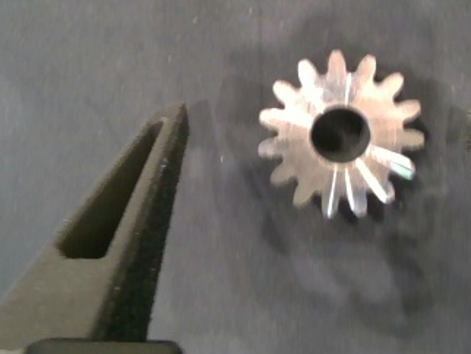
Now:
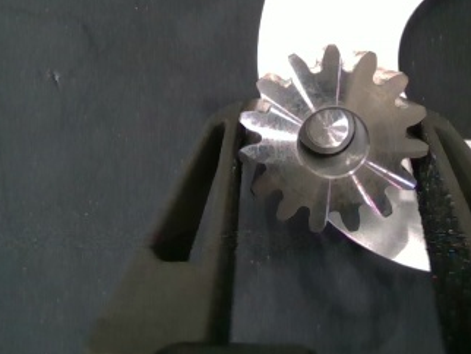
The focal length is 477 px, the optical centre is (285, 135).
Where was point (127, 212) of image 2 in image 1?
hidden
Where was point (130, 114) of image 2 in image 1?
[408, 21]
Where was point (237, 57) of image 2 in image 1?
out of view
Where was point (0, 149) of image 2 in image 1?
[261, 55]
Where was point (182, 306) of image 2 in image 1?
on the gripper
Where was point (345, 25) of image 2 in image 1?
out of view
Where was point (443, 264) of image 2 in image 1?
on the gripper
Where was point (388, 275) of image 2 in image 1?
out of view
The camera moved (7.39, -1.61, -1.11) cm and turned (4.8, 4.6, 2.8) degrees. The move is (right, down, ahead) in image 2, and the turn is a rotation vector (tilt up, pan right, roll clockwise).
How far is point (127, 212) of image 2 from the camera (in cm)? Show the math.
In image 1: hidden, so can't triangulate
Estimated depth ~ 15.7 cm
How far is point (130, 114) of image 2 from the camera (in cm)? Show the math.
In image 1: (408, 21)
Lens distortion: small
Without the rotation = (408, 21) rotated by (-4.8, -4.6, -2.8) degrees = (362, 59)
Shift in x = 362 - 130 = 232 px
Pixels from centre = 362 - 285 = 77 px
Depth = (focal length * move right - pixels from centre * move ahead) / shift = (477 * 7.39 - 77 * (-1.11)) / 232 = (3525.03 - (-85.47)) / 232 = 3610.5 / 232 = 15.6 cm
